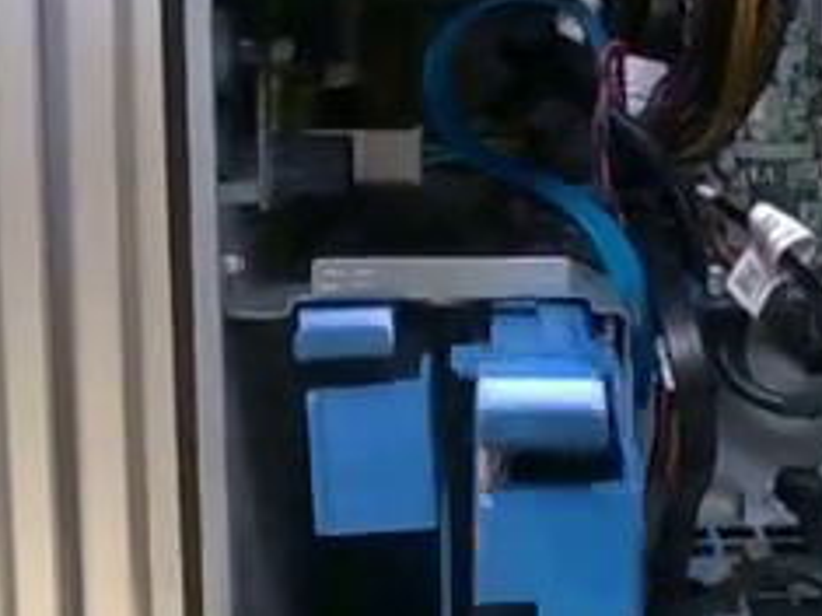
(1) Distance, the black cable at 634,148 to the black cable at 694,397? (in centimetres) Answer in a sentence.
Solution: The straight-line distance between the black cable at 634,148 and the black cable at 694,397 is 5.4 cm.
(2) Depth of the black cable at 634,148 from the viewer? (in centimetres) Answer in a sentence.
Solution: From the lens, the black cable at 634,148 is about 29.0 cm away.
